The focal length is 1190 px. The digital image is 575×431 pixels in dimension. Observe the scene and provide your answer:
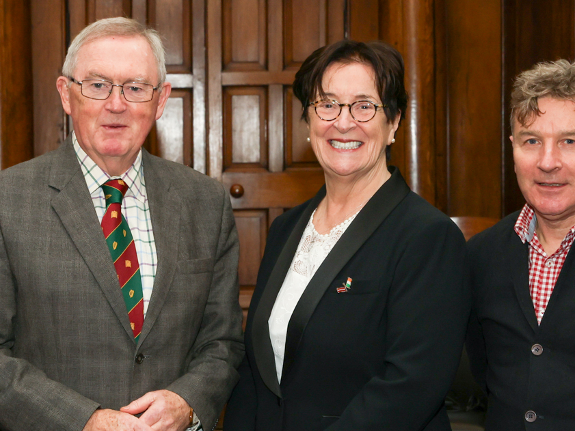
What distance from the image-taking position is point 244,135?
776 cm

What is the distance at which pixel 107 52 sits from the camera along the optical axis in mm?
2243

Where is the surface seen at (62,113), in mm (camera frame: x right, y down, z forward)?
(-1441, -658, 7630)

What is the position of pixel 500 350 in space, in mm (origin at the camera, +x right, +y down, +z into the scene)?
(404, 258, 2292)

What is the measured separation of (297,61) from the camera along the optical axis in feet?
25.3

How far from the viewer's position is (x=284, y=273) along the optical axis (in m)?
2.35

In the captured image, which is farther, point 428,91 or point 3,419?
point 428,91

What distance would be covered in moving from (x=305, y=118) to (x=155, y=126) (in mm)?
5744

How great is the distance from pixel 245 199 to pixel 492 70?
1.72 metres

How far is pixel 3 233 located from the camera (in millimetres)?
2173

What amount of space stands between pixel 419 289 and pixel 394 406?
0.22m

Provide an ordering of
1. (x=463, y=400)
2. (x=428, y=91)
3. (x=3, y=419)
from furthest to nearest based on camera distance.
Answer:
(x=428, y=91)
(x=463, y=400)
(x=3, y=419)

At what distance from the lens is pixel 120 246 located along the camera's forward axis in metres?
2.24

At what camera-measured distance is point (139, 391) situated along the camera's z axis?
217cm

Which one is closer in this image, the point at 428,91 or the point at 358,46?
the point at 358,46

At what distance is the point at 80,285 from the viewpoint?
7.09ft

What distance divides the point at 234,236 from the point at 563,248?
64cm

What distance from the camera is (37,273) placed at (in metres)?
2.16

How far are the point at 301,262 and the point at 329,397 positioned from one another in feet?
0.94

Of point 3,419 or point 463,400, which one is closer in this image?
point 3,419

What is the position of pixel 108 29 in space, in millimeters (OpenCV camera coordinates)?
(-339, -351, 2264)

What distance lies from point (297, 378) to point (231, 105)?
5.63m

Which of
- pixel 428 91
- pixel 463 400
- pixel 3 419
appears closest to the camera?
pixel 3 419
